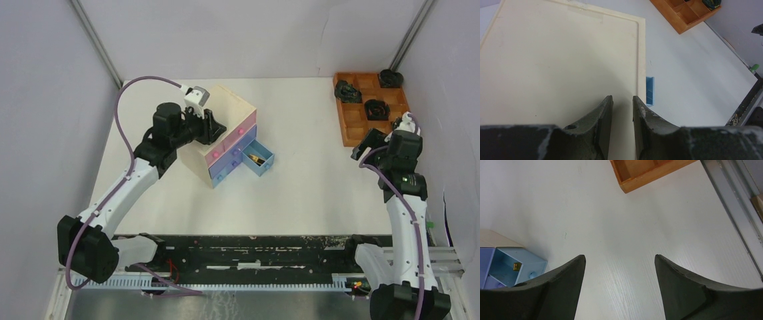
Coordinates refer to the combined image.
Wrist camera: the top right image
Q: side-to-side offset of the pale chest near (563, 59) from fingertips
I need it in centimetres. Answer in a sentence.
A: The lateral shift required before the jaws line up with the pale chest near (563, 59) is 6.4 centimetres left.
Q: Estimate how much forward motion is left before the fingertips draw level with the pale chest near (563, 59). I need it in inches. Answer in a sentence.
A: The pale chest near (563, 59) lies ahead of the gripper tips, along the gripper axis, by 1.5 inches.
